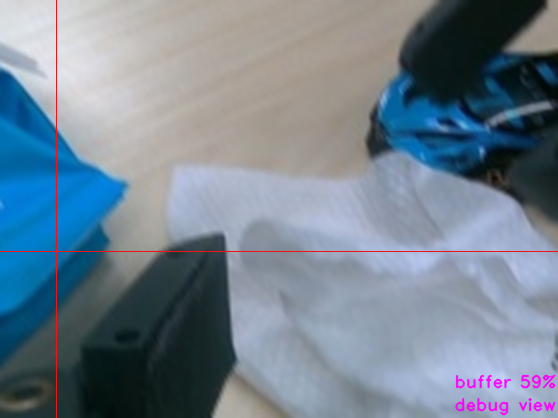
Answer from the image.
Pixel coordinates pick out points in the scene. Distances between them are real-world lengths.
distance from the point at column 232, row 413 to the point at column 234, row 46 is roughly 18 cm
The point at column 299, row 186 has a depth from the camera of 21 cm.
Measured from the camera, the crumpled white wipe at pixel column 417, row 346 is 15 cm away.
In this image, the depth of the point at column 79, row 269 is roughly 18 cm.
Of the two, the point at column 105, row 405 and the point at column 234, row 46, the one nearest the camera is the point at column 105, row 405.
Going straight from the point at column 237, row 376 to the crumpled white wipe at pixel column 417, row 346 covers 5 cm.
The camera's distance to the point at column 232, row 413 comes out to 16 cm.
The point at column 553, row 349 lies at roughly 15 cm from the camera.
